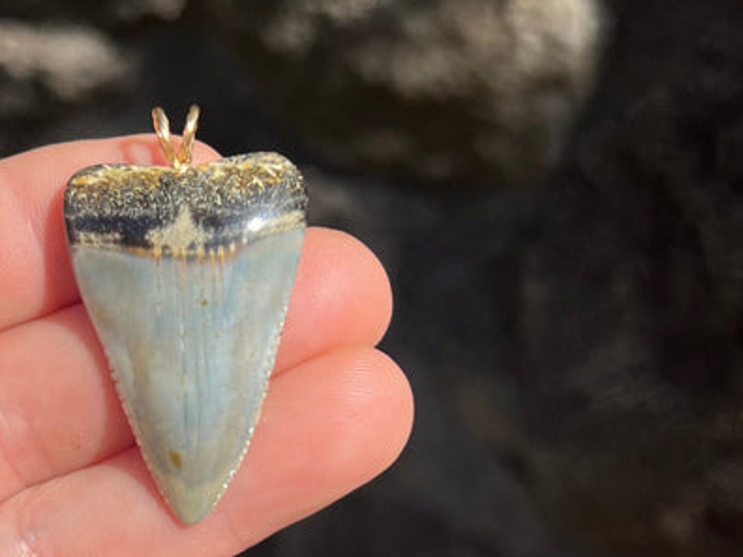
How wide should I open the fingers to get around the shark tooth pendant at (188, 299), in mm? 26
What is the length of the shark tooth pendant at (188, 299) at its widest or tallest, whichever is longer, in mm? 54
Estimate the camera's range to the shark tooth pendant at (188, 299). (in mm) 240
